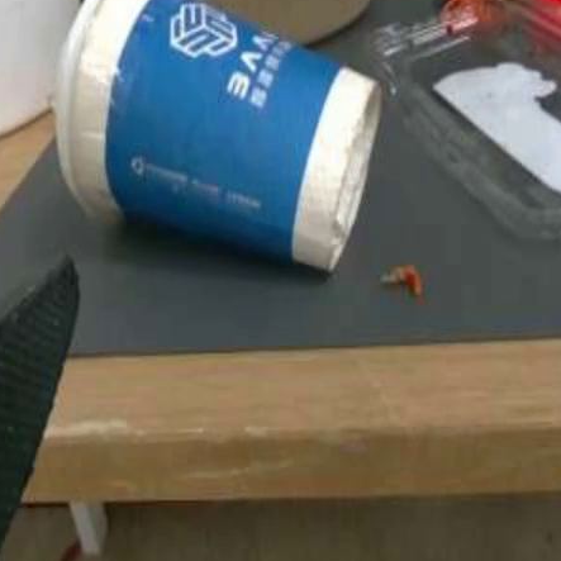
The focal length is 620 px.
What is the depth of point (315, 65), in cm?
25.0
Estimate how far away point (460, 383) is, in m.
0.198
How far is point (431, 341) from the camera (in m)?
0.214
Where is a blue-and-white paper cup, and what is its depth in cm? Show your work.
Location: (204, 126)
Edge pixels: (58, 73), (371, 144)
Size in pixels = √((371 − 58)² + (144 − 73)²) = 321 px
True size ≈ 13.1 cm
Distance = focal length × true size ÷ size in pixels = 620 × 13.1 ÷ 321 = 25.3 cm
